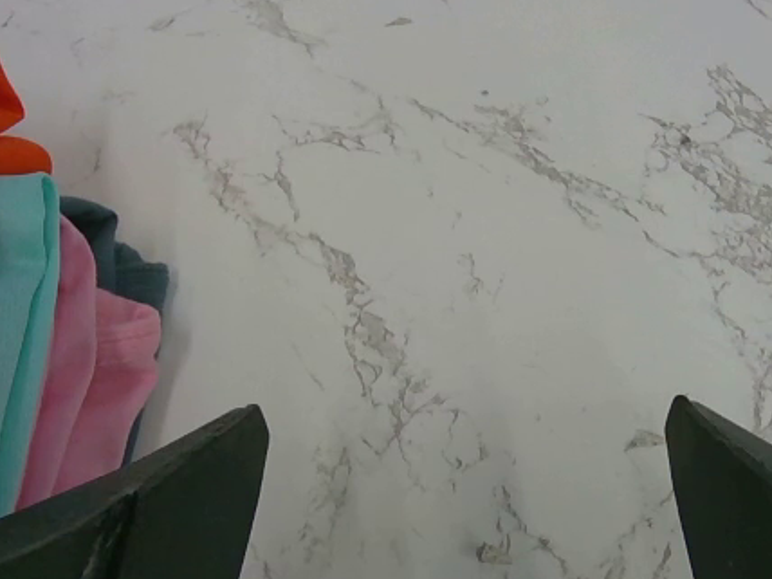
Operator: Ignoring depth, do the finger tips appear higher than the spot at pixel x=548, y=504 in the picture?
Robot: Yes.
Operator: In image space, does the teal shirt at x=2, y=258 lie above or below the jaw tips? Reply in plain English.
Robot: The teal shirt at x=2, y=258 appears above the jaw tips in the photo.
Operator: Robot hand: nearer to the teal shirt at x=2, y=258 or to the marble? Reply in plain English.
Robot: The teal shirt is nearer.
